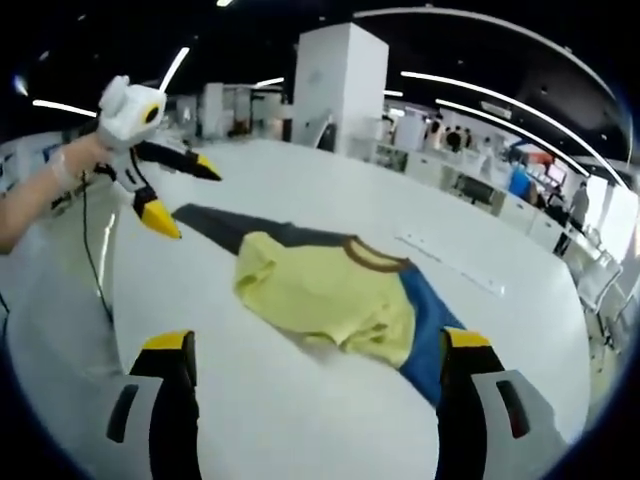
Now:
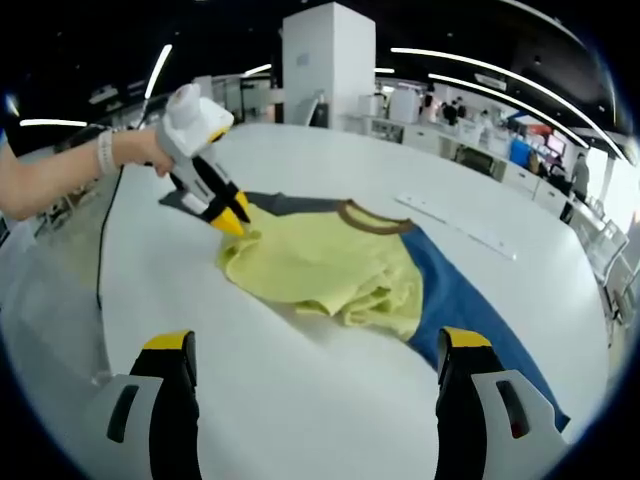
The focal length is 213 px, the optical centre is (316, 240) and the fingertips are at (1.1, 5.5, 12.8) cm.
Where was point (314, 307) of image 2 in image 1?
[322, 336]
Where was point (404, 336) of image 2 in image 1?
[396, 364]
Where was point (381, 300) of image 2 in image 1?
[379, 334]
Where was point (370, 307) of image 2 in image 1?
[369, 338]
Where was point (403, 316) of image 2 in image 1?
[396, 347]
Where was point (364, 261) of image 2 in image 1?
[365, 296]
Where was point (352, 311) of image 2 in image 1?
[353, 341]
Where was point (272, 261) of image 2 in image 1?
[284, 291]
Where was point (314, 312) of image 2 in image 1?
[321, 340]
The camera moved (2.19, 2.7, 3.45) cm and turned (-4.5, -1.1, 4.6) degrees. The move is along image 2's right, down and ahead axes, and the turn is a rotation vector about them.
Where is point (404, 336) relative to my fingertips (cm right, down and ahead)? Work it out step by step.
Match in image 1: (396, 364)
Lens distortion: too large to triangulate
Depth by eye ≈ 18.5 cm
Right of the camera ≈ 8.9 cm
Down from the camera ≈ 9.6 cm
Offset = (right, down, depth) - fingertips = (8.9, 9.6, 18.5) - (1.1, 5.5, 12.8) = (7.8, 4.1, 5.7) cm
Between the fingers? no
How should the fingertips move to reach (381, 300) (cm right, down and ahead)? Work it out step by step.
Match in image 1: (379, 334)
Lens distortion: too large to triangulate
Depth by eye ≈ 20.0 cm
Right of the camera ≈ 6.5 cm
Down from the camera ≈ 6.0 cm
Offset = (right, down, depth) - fingertips = (6.5, 6.0, 20.0) - (1.1, 5.5, 12.8) = (5.4, 0.5, 7.2) cm
Between the fingers? no
